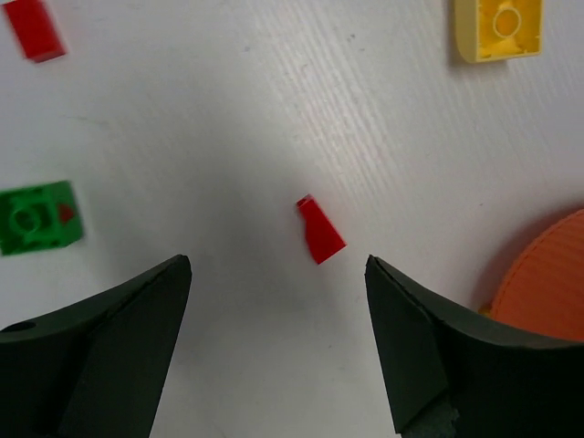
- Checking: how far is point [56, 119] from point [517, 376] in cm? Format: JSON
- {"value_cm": 21.5}
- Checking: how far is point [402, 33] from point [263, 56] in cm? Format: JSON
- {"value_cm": 7.2}
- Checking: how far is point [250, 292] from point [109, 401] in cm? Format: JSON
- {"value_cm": 12.7}
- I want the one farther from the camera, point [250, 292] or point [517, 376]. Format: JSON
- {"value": "point [250, 292]"}
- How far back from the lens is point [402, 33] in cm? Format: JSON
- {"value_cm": 18.1}
